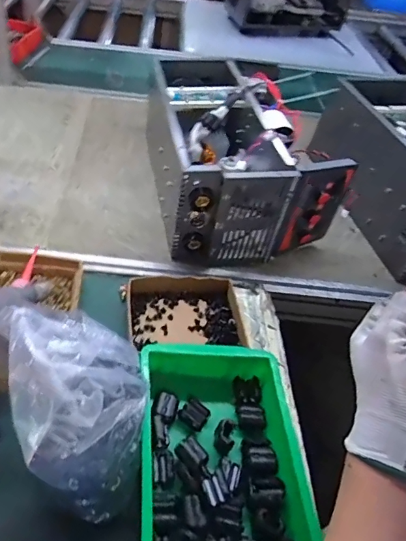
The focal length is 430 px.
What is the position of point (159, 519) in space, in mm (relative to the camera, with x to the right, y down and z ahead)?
(-51, 268, 486)

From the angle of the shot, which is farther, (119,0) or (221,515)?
(119,0)

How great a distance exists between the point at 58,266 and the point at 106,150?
441mm

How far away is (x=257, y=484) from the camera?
53.7cm

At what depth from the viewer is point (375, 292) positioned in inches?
33.06

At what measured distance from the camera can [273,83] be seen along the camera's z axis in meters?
0.923

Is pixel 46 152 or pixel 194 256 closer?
pixel 194 256

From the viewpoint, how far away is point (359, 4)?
2023 mm

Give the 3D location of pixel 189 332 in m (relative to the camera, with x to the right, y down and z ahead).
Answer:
(-0.026, 0.092, 0.667)

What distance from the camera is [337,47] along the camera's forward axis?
159.4 cm

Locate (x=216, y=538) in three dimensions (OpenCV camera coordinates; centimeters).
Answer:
(0.9, 28.7, 49.5)

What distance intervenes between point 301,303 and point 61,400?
0.515 m

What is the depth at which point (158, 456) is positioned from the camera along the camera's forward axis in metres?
0.539

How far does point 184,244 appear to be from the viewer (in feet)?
2.479

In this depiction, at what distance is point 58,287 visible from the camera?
0.634m

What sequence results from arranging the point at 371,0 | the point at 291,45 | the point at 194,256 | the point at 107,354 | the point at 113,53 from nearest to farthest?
the point at 107,354 → the point at 194,256 → the point at 113,53 → the point at 291,45 → the point at 371,0

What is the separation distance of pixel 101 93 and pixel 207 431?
0.941 metres

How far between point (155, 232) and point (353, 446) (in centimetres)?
53.9

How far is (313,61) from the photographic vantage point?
1.602 meters

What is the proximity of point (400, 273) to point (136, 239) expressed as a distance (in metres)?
0.514

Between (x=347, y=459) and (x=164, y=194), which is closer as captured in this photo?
(x=347, y=459)

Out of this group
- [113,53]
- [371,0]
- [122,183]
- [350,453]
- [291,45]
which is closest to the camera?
[350,453]

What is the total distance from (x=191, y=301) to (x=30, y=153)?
563 mm
